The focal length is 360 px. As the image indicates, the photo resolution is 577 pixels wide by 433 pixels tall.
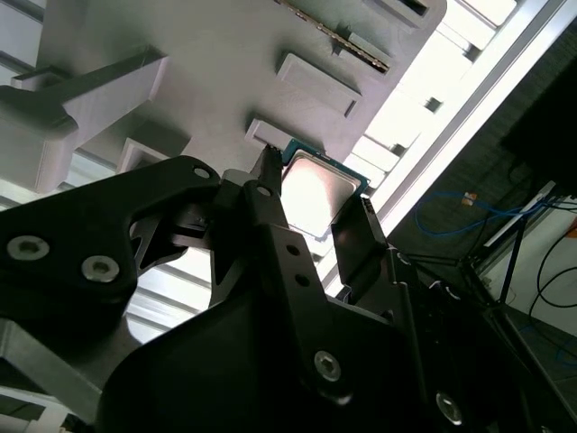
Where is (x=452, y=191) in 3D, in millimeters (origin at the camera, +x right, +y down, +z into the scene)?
(574, -80, 1242)

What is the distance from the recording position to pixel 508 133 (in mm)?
1127

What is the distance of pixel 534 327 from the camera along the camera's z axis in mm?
1520

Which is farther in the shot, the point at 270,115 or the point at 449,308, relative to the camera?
the point at 270,115

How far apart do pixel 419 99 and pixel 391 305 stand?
0.201 m

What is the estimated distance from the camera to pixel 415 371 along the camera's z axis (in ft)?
0.240

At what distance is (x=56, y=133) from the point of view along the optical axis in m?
0.119

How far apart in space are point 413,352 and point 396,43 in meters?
0.210

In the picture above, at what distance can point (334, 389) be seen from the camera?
6.0 centimetres

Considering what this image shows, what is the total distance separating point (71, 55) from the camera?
23.4 cm

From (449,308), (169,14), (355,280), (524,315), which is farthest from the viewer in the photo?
(524,315)

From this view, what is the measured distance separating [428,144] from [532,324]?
1.637 m

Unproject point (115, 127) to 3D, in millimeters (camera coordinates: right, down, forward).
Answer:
(-126, -63, 259)

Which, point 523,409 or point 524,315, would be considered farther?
point 524,315

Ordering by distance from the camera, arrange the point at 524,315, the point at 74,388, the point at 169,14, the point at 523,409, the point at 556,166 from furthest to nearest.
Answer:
the point at 524,315 → the point at 556,166 → the point at 169,14 → the point at 523,409 → the point at 74,388

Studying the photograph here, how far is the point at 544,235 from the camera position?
1.167 meters

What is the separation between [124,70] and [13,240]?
0.151 meters

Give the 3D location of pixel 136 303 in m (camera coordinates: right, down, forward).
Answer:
(-0.154, 0.090, 0.360)

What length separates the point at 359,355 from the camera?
0.075 meters

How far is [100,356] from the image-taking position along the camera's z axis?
0.062 metres

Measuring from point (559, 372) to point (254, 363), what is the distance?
224.1 centimetres

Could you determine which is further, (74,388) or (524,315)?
(524,315)

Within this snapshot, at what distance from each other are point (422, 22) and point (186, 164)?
0.170 meters
